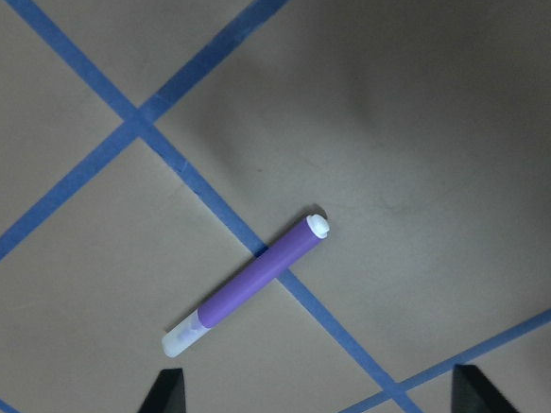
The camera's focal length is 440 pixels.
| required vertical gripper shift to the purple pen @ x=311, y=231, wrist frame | 4.5 cm up |
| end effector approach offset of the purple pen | 6.6 cm |
